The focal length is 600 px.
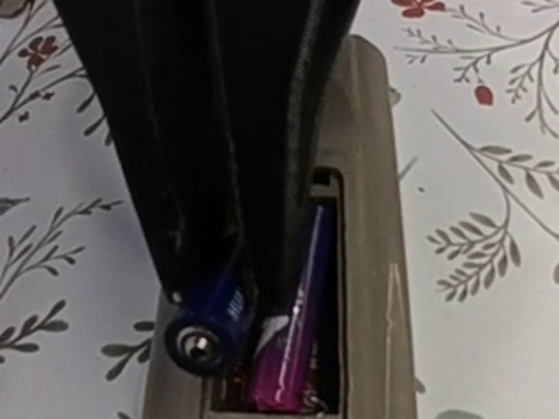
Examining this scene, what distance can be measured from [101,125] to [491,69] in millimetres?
117

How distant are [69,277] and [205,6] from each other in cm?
8.9

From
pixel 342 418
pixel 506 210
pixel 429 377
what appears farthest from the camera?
pixel 506 210

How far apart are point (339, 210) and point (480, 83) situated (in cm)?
7.7

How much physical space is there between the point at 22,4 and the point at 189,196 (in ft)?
0.57

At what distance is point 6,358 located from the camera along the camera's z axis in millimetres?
126

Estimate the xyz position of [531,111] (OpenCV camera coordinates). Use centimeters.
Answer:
(7.2, -2.8, 16.0)

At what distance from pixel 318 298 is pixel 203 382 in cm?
2.6

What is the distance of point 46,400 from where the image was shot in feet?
0.39

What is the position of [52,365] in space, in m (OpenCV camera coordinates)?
(-0.050, 0.035, 0.124)

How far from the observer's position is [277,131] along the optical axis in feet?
0.25

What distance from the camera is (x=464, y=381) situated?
0.12 meters

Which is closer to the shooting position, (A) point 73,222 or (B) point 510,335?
(B) point 510,335

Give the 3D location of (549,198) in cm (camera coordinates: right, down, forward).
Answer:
(6.8, -0.3, 14.1)

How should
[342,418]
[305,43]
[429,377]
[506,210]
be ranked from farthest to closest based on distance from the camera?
[506,210] > [429,377] > [342,418] > [305,43]

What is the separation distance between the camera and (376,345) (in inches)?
3.99

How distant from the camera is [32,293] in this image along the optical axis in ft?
0.45

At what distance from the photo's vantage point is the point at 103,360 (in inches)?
4.90

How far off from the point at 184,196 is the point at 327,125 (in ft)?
0.19

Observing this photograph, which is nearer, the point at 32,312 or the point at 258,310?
the point at 258,310

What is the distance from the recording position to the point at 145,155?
79mm

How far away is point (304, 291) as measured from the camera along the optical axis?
0.11 metres

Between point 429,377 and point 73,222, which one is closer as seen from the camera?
point 429,377
